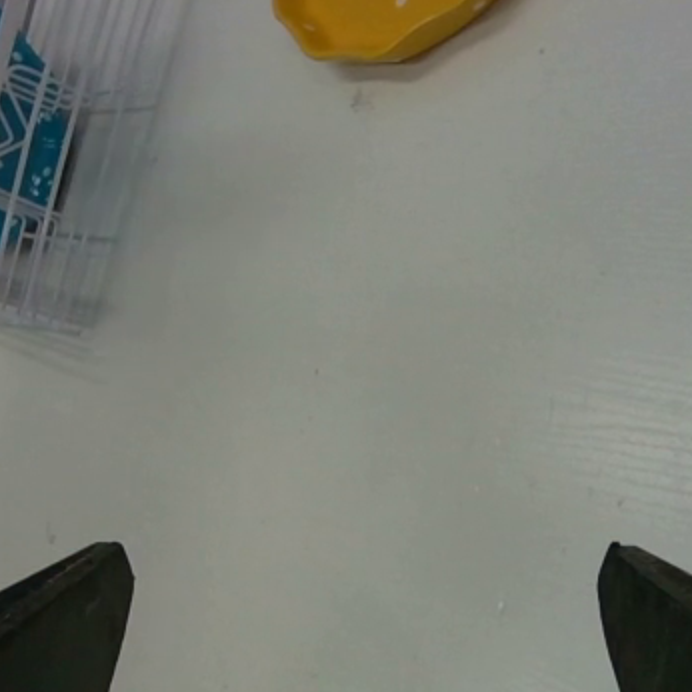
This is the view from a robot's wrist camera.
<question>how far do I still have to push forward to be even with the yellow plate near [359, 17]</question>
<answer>about 36.0cm</answer>
